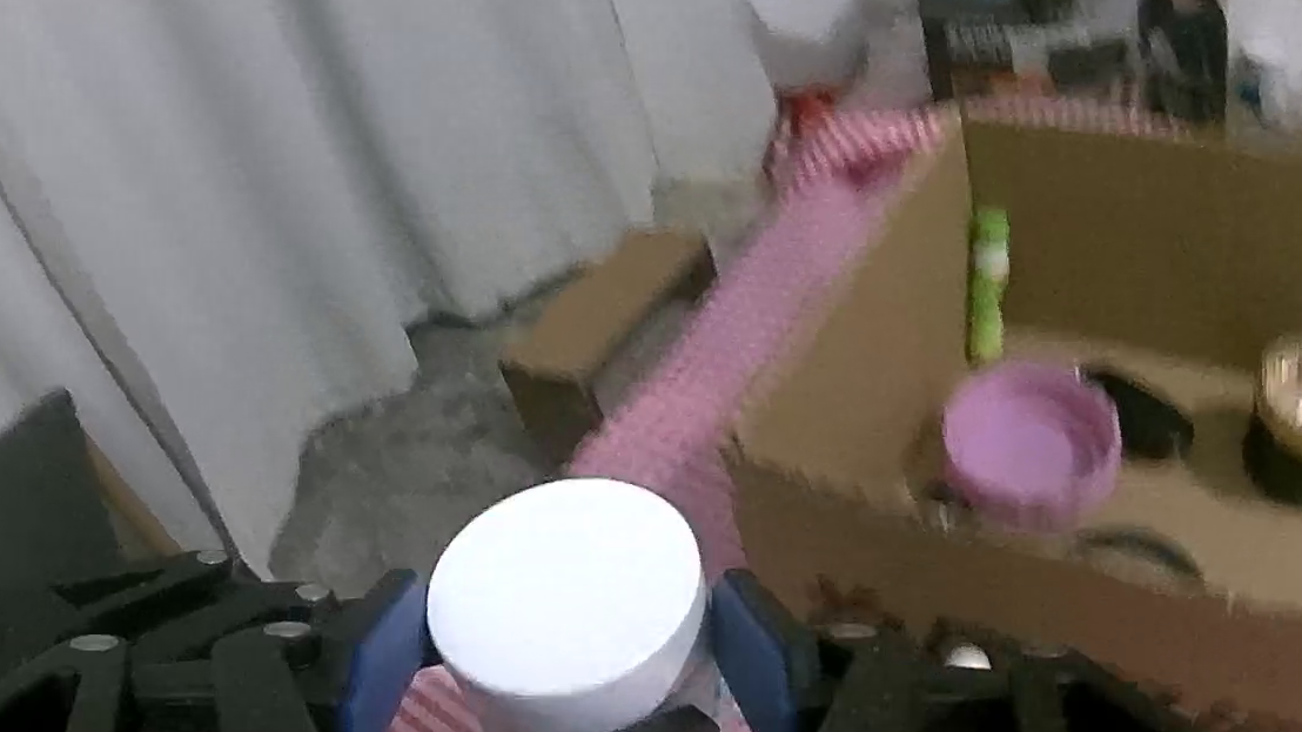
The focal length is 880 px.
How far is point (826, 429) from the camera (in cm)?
28.9
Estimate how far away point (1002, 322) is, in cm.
39.9
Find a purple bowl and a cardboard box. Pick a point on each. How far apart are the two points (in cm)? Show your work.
Purple bowl: pixel (1032, 437), depth ≈ 33.9 cm
Cardboard box: pixel (608, 321), depth ≈ 105.0 cm
Offset across the image ≈ 18.4 cm
Depth offset = 105.0 − 33.9 = 71.1 cm
Total distance = √(offset across the image² + depth offset²) = √(18.4² + 71.1²) = 73.4 cm
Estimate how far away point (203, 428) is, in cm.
111.6
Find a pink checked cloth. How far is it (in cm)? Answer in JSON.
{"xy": [659, 443], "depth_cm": 42.4}
